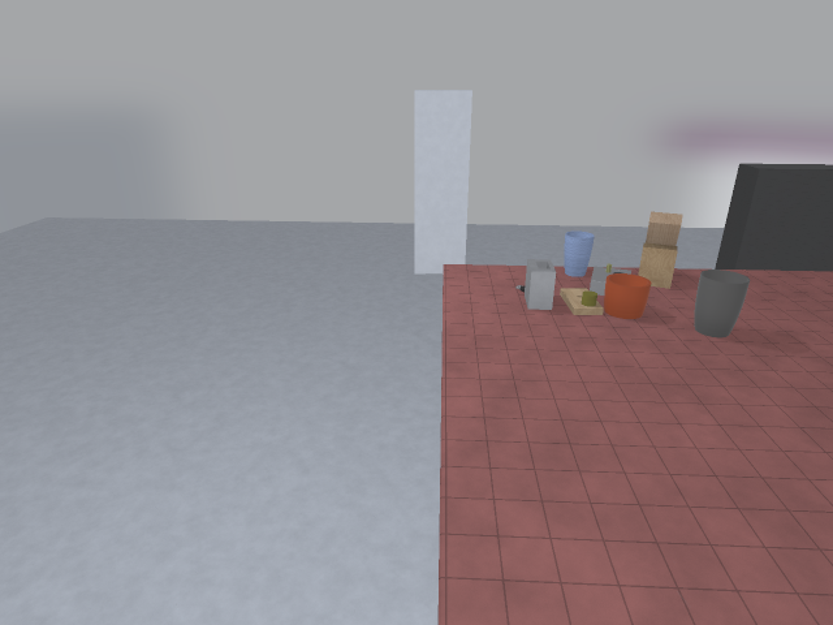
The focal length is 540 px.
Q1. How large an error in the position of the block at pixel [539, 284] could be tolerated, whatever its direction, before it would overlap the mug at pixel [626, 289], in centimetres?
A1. 9.3

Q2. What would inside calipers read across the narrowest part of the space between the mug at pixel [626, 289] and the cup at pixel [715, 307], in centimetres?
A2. 7.5

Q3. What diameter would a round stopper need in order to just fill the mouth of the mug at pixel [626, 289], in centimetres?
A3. 6.8

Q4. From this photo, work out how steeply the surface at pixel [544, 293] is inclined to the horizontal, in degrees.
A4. 90

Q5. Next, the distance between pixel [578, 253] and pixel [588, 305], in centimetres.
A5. 20.5

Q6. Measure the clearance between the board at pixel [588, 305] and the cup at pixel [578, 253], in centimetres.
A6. 10.5

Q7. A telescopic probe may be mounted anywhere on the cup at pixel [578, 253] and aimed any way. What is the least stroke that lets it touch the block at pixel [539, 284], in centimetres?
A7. 13.7

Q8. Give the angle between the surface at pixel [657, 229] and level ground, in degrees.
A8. 54

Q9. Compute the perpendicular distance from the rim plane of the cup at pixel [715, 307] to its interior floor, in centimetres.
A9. 9.3

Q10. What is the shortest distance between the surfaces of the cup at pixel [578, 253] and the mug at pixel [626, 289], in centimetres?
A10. 12.7

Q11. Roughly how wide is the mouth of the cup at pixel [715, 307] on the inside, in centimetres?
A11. 6.8

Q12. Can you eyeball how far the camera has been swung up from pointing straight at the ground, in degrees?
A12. 67

